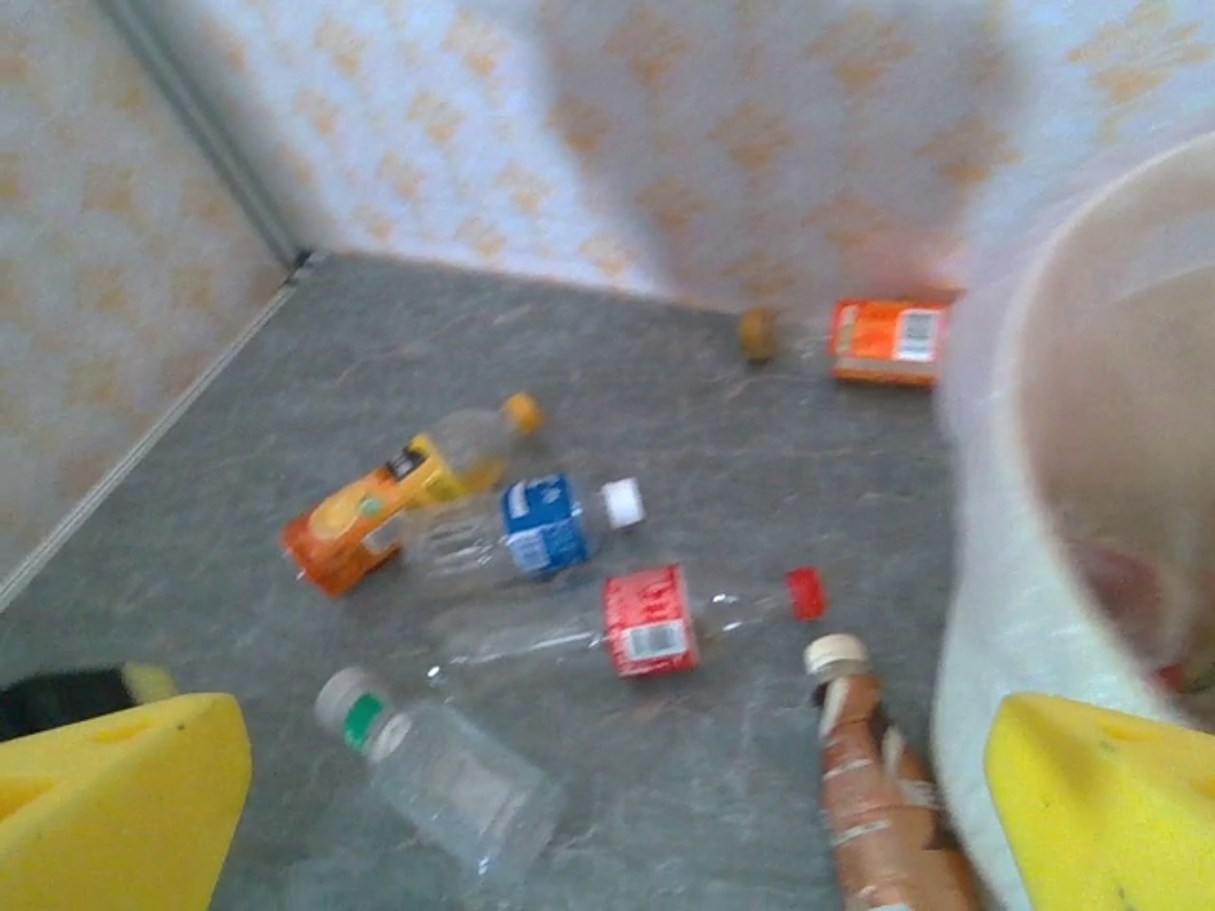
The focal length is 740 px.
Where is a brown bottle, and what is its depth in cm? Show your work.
Location: (900, 858)
Endpoints: (823, 789), (925, 767)
Size in pixels = √((925 − 823)² + (789 − 767)²) = 104 px
True size ≈ 5.1 cm
Depth = focal length × true size ÷ size in pixels = 740 × 5.1 ÷ 104 = 36.3 cm
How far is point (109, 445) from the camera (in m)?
0.75
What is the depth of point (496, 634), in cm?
50.5
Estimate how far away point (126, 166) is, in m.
0.70
